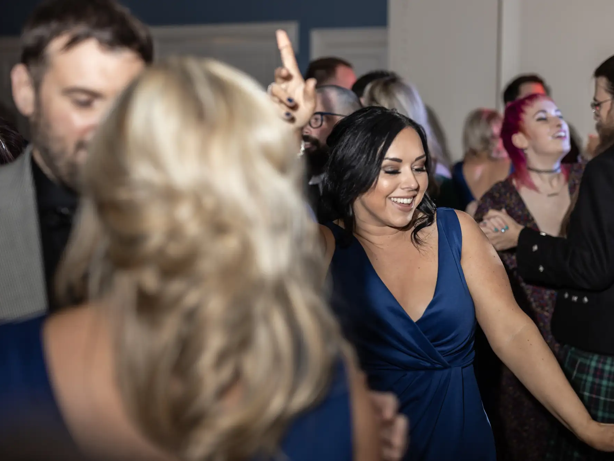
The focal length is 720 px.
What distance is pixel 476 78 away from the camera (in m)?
4.84

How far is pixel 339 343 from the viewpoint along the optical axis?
2.65ft

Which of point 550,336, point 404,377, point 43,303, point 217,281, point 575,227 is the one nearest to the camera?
point 217,281

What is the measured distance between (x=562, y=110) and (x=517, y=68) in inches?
16.4

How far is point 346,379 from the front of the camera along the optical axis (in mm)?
803

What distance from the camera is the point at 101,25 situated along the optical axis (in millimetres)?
1081

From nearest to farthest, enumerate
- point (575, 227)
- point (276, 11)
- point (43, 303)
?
point (43, 303) < point (575, 227) < point (276, 11)

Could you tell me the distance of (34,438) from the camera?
747mm

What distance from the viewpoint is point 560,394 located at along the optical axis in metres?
1.70

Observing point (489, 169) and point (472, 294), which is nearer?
point (472, 294)

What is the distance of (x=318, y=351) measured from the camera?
764 millimetres

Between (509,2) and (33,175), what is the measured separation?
425 centimetres

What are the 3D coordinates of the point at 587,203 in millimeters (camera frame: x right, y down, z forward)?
(838, -81, 2121)

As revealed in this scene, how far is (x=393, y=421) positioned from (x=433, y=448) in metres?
0.84

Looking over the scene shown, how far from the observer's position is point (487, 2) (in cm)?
479

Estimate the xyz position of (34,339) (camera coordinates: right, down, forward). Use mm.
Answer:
(-290, 116, 768)

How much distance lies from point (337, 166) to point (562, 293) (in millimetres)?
939

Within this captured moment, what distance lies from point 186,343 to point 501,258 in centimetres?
217

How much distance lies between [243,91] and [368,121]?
116 centimetres

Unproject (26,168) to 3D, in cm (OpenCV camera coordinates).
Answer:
(-46, -10, 119)

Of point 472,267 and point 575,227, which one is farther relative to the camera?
point 575,227

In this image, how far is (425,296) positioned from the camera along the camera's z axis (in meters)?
1.80

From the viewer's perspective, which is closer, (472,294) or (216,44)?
(472,294)
